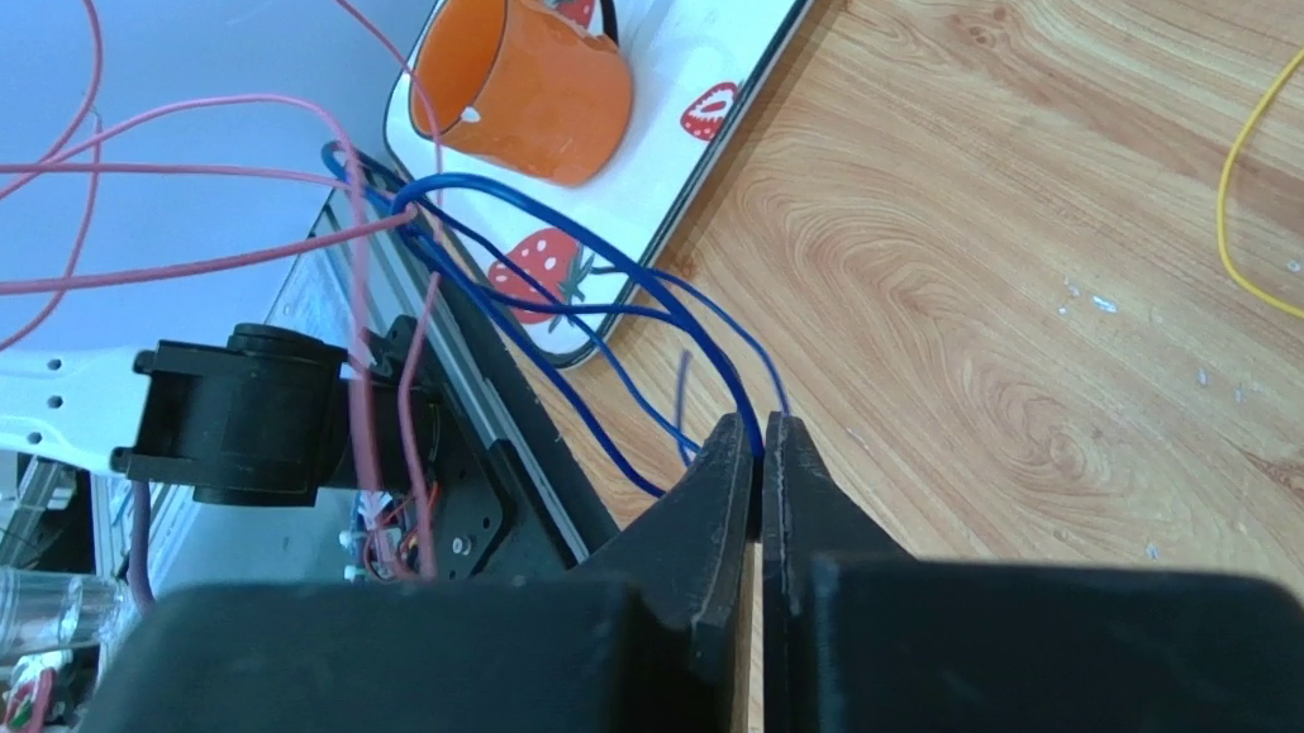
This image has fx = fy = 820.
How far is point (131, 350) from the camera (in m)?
0.39
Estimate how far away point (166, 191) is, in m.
0.63
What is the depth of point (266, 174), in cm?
65.2
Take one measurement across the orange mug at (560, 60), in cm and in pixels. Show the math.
Physical size ≈ 10.9 cm
Edge pixels: (434, 15), (630, 85)
Size in the image = √((630 - 434)² + (85 - 15)²) = 208 px
